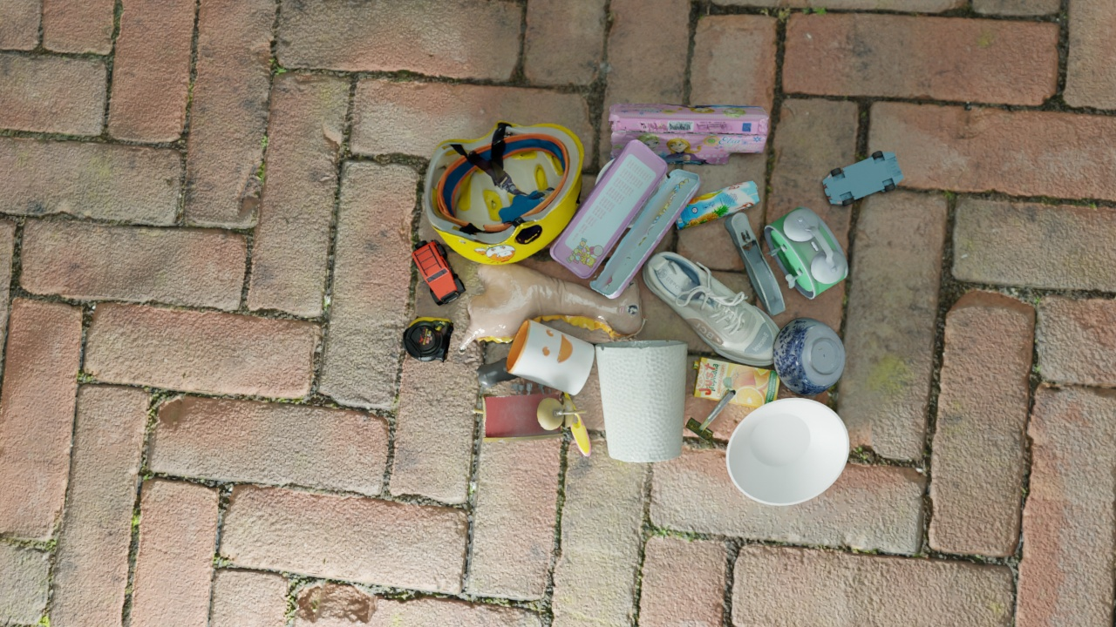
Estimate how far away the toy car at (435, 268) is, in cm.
122.4
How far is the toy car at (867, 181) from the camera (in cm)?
117.5
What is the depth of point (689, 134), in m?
1.145
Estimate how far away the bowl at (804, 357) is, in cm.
114.1
